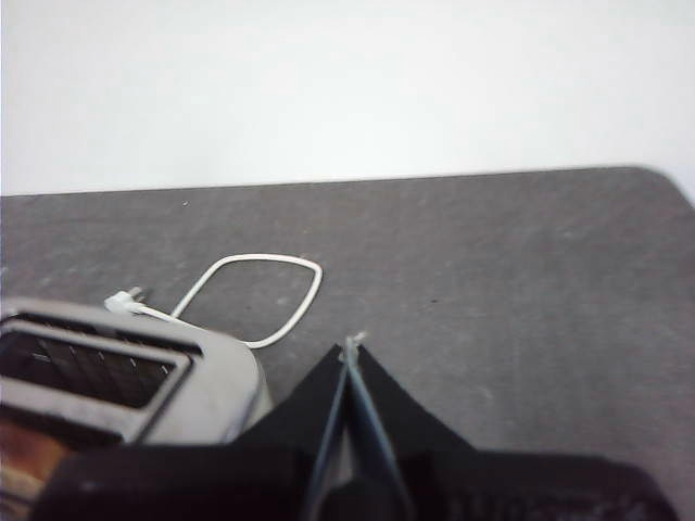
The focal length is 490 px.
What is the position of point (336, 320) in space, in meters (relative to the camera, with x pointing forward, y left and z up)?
(0.570, 0.024, -0.072)

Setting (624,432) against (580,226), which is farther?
(580,226)

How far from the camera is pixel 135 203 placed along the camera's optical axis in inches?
31.27

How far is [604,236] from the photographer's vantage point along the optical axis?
0.65 m

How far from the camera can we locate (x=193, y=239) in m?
0.71

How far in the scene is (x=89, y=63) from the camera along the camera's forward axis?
703 millimetres

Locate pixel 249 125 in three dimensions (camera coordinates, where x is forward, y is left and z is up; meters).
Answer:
(0.757, 0.165, 0.207)

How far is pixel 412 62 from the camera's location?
69.2cm

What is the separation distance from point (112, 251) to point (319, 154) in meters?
0.34

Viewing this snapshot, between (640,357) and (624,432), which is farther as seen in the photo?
(640,357)

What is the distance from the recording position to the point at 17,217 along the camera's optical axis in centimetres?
78.7

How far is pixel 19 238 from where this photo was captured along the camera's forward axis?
0.74m

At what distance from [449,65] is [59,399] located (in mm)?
620

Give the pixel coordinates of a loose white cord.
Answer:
(316, 287)

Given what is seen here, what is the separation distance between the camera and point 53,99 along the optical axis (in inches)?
29.01

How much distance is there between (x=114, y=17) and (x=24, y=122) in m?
0.24

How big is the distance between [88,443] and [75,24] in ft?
2.03

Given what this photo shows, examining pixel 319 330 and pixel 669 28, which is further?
pixel 669 28
